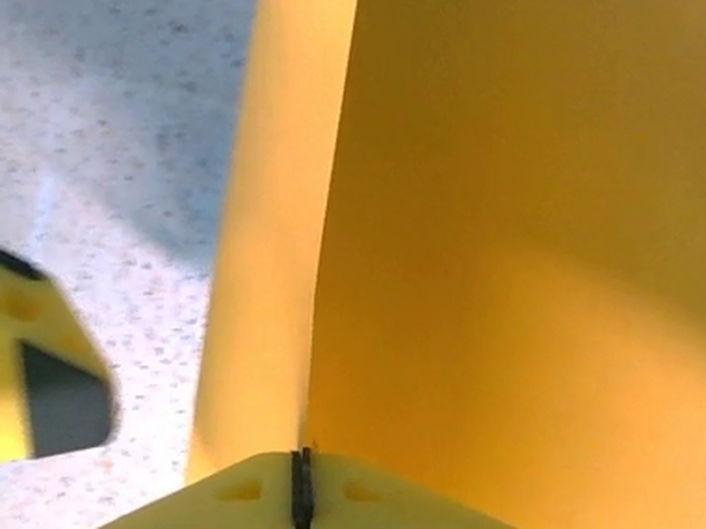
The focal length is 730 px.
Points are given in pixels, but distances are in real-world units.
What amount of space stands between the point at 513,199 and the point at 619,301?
0.025 meters

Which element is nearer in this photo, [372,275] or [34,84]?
[372,275]

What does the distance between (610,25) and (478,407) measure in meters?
0.072

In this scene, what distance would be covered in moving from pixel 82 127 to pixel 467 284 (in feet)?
0.560

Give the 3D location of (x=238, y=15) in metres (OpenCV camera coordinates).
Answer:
(-0.030, -0.066, 0.187)

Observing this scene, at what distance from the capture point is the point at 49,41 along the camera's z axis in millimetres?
267

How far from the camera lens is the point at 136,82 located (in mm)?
224

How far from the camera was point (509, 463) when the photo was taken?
0.452 ft

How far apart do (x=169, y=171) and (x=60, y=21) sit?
0.095 metres

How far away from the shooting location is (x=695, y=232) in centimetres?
11.4

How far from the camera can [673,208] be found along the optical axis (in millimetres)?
116

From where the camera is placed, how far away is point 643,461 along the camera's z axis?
0.123 metres

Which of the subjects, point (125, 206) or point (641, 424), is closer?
point (641, 424)

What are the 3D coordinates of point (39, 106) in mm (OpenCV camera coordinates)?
(-124, -62, 275)

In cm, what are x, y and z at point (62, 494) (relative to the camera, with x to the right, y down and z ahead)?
(-11.4, 9.0, 28.1)

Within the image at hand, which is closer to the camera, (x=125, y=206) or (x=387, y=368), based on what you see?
(x=387, y=368)

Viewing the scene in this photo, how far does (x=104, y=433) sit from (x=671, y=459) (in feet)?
0.343

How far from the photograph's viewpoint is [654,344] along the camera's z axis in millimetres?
120

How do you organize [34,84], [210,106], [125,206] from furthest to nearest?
1. [34,84]
2. [125,206]
3. [210,106]

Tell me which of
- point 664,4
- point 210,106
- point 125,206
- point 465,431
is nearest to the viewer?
point 664,4

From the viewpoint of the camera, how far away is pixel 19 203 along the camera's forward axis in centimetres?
29.3

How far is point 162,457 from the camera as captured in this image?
227 millimetres
